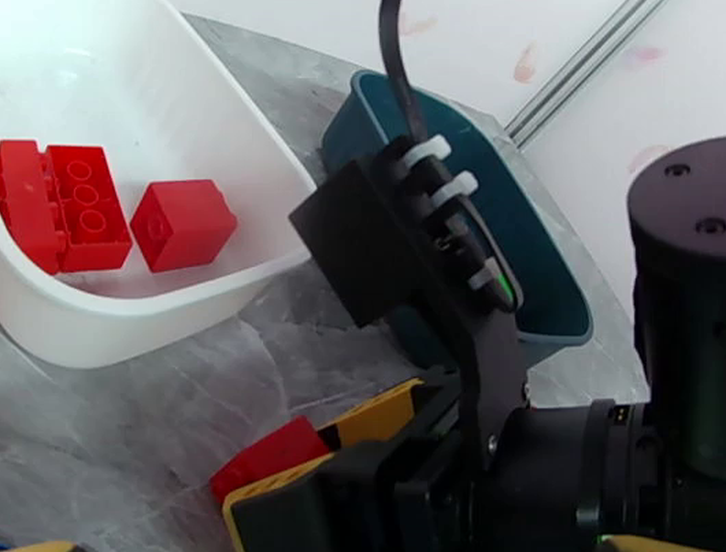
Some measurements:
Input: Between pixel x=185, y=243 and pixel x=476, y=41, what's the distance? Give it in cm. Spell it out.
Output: fifty-two centimetres
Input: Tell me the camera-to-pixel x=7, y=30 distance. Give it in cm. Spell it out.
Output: twenty-seven centimetres
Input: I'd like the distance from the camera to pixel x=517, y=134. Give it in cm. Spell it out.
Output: eighty-two centimetres
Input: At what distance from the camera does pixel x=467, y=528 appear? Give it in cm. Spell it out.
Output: fifteen centimetres
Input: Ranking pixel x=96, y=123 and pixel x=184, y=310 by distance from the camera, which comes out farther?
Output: pixel x=96, y=123
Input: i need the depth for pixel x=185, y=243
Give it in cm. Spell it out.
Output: twenty-six centimetres
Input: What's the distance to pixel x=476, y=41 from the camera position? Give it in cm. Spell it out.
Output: sixty-five centimetres
